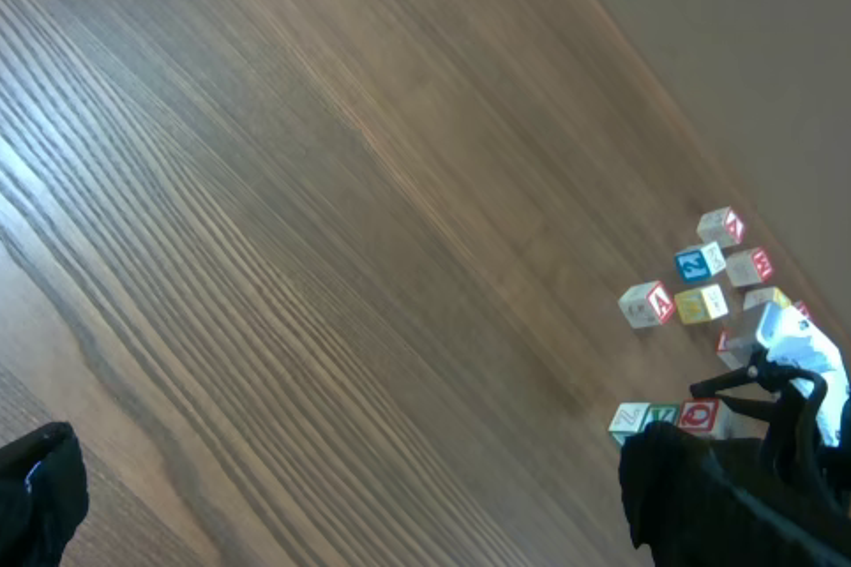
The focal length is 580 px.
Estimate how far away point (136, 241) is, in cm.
34.2
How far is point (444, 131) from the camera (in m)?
0.476
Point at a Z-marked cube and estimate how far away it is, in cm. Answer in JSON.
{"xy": [647, 301], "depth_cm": 49.9}
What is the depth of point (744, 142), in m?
0.633
